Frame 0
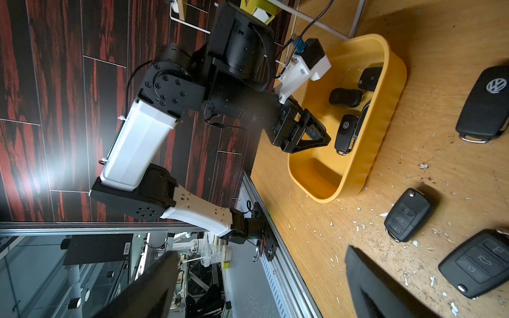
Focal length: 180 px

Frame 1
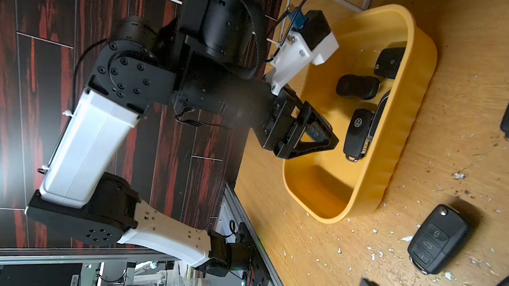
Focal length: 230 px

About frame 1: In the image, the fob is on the right.
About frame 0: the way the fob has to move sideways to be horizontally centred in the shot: left.
